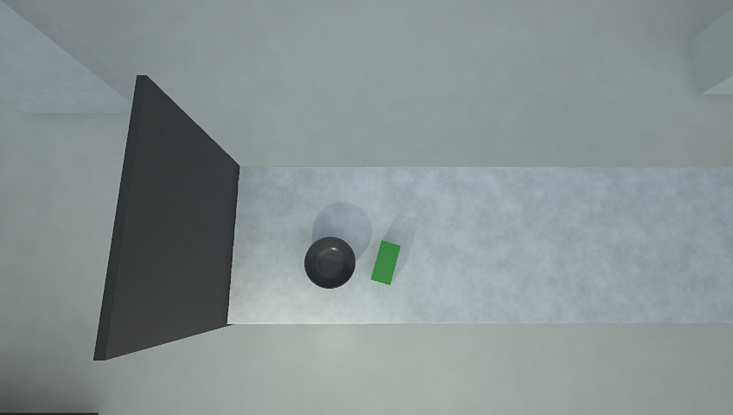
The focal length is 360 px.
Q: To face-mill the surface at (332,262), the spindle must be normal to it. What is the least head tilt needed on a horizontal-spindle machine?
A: Roughly 90°.
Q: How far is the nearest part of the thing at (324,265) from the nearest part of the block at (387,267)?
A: Roughly 57 mm.
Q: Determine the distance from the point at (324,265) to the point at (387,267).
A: Roughly 208 mm.
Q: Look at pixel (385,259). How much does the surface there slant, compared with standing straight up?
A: Roughly 90°.
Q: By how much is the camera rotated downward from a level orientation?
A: Roughly 78°.
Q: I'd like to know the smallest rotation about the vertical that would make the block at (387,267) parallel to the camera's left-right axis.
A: Roughly 74°.
